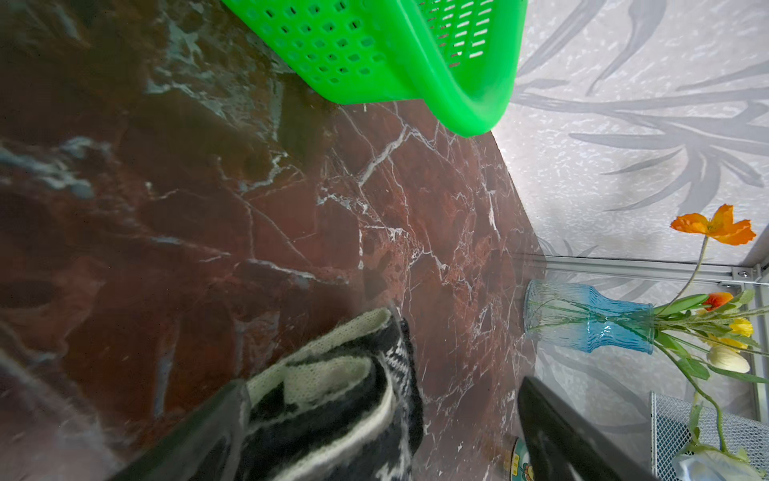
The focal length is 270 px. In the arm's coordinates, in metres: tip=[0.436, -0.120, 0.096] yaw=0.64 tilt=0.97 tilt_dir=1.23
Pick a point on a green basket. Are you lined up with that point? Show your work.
Green basket: at (369, 51)
Spot straight below the gripper: (267, 339)
Error right in the picture ≈ 0.007 m
Error up in the picture ≈ 0.122 m
Picture right, in the arm's axes = (cos(yaw), sin(yaw)) = (cos(0.64), sin(0.64)) = (0.802, 0.597)
Picture up, in the arm's axes = (-sin(yaw), cos(yaw)) = (-0.597, 0.802)
Move = error right × picture right + error up × picture up = 0.007 × (0.802, 0.597) + 0.122 × (-0.597, 0.802) = (-0.067, 0.102) m
Target = tip + move = (0.436, -0.120) + (-0.067, 0.102) = (0.369, -0.018) m
Distance to move = √((-0.067)² + 0.102²) = 0.122 m
Lined up (within 0.02 m)? 0.122 ≥ 0.02, so no
